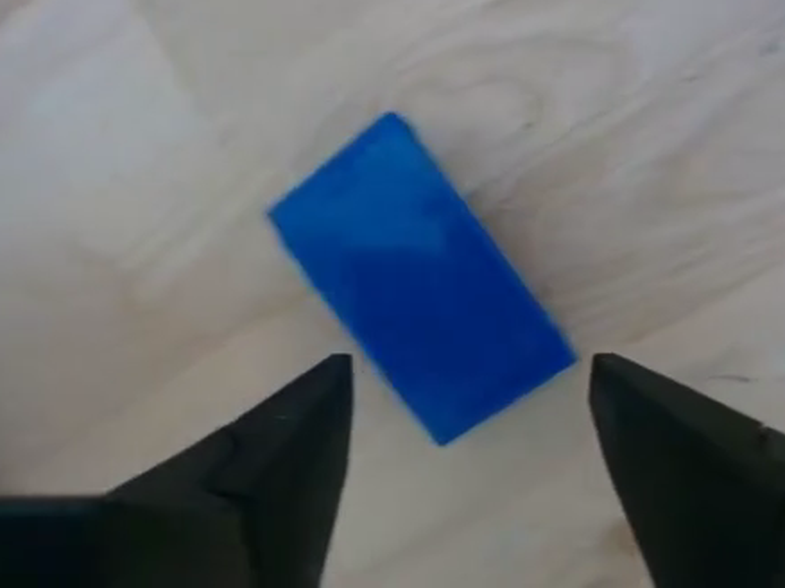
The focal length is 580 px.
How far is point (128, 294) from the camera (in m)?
0.14
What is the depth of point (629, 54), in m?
0.12
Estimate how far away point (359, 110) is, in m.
0.13
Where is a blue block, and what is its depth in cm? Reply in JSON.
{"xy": [420, 303], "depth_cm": 11.2}
